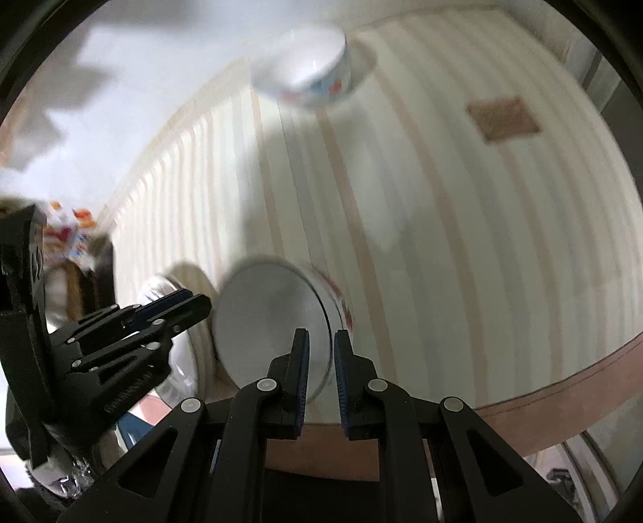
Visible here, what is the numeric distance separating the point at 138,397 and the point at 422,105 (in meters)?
0.29

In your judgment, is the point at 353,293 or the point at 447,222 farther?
the point at 353,293

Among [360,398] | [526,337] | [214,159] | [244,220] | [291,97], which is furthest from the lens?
[214,159]

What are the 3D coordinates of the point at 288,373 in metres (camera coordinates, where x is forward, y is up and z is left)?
(0.082, -0.036, 0.011)

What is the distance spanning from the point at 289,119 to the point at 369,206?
5.86 inches

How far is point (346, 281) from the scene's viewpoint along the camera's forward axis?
0.700ft

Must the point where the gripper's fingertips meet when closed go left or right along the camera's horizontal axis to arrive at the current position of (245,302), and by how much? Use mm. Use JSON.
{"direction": "left", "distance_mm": 56}

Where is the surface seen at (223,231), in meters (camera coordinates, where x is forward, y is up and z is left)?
(0.283, 0.048, 0.118)

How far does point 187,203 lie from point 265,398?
341 mm

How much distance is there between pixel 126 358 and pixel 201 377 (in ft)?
0.70

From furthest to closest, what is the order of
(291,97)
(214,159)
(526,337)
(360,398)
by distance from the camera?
(214,159)
(291,97)
(526,337)
(360,398)

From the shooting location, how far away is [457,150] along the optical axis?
0.558ft

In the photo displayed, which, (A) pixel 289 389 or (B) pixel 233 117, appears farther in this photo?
(B) pixel 233 117

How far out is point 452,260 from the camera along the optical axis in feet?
0.57

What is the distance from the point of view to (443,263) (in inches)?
6.99

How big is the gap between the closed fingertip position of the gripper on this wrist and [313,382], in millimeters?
43

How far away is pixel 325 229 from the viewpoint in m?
0.22

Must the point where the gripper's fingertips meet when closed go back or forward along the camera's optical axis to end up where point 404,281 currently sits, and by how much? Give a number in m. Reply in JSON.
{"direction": "forward", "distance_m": 0.062}

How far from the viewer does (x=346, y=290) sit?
0.699 feet

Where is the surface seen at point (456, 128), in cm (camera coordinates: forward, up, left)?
(16.9, 12.9, -12.3)

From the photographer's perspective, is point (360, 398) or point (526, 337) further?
point (526, 337)

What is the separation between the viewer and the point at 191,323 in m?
0.12

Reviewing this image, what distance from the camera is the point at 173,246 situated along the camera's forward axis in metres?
0.34

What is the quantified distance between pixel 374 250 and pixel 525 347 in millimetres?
158

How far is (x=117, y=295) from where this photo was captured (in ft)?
1.55

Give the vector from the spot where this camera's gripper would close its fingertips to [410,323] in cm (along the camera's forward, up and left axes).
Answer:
(5.9, -0.6, -7.2)

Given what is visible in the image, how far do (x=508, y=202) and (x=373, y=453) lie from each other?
0.854ft
